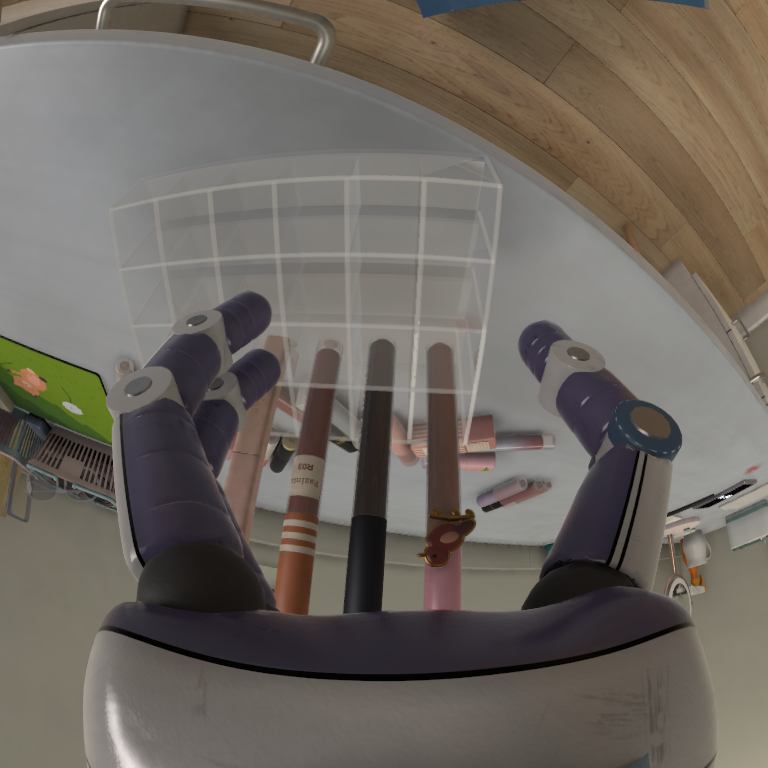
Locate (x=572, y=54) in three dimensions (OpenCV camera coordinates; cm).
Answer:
(41.2, -72.1, 50.1)

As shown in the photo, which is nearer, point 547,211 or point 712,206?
point 547,211

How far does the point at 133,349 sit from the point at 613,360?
335 mm

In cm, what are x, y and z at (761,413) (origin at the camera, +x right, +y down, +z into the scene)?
(41.3, 3.2, 25.1)

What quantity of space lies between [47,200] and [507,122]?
2.910ft

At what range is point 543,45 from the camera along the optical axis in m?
0.50

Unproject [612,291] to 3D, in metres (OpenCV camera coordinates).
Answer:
(0.120, -0.049, 0.164)

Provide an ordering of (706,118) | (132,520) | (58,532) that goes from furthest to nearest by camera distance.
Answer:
(706,118) > (58,532) > (132,520)

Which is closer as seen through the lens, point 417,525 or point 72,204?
point 72,204

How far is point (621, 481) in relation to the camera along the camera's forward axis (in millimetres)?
60

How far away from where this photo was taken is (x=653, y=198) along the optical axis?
753 mm

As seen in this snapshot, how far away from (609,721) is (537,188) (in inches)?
6.25

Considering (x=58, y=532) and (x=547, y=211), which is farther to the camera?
(x=58, y=532)

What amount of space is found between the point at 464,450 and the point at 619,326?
0.484ft

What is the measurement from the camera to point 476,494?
43.2cm

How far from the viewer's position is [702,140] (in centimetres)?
56.2

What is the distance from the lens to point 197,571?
38mm

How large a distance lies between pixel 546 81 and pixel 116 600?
1.28 meters

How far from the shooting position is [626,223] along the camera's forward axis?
2.755 feet

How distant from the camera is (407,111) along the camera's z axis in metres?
0.11

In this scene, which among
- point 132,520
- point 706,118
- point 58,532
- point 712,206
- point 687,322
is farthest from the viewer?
point 712,206

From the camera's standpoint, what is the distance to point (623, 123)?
0.61m

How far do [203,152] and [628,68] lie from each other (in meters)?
0.96
